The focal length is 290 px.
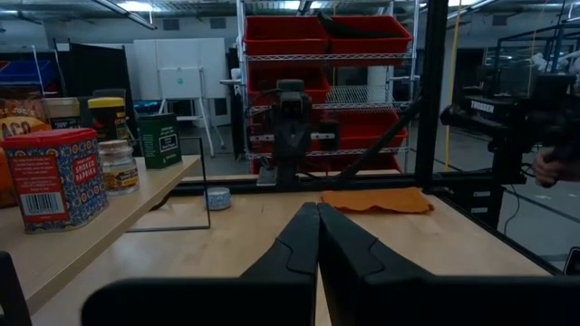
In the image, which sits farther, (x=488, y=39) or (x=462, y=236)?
(x=488, y=39)

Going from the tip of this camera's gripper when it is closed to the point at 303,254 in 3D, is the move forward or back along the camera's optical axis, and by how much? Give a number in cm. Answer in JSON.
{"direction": "back", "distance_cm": 4.3}

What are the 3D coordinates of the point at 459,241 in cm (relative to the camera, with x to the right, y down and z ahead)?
(29.3, 13.1, 50.8)

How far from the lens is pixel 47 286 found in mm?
184

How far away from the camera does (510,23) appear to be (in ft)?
14.081

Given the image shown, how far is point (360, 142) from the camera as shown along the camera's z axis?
2058mm

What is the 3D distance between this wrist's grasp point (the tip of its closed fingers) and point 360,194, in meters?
0.644

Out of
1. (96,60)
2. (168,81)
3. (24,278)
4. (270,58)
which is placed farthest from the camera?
(168,81)

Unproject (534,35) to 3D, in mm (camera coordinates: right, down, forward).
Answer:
(3382, -1823, 4053)

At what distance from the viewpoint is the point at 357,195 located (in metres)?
0.724

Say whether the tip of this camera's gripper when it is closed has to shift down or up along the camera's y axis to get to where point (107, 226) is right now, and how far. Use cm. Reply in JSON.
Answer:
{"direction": "down", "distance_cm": 3.5}

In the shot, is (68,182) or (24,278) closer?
(24,278)

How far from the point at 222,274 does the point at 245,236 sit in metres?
0.116

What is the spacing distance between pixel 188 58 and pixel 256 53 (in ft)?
9.226

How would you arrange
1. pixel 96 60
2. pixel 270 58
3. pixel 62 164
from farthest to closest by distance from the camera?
pixel 96 60 → pixel 270 58 → pixel 62 164

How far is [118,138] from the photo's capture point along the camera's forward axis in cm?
45.3

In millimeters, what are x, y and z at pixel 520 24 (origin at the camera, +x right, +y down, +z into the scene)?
(3378, -2089, 4286)

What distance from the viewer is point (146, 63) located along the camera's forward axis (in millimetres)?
4000

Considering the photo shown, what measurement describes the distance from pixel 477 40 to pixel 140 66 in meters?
4.888

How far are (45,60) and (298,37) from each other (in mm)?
3259

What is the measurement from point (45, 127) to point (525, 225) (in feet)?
9.221

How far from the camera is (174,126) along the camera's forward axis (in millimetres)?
468

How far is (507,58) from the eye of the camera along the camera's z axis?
421.0 centimetres

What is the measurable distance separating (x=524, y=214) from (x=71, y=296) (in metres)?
2.973

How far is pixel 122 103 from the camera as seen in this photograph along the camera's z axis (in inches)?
18.03

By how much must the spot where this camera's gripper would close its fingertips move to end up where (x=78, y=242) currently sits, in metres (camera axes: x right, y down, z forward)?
(-0.182, 0.042, 0.124)
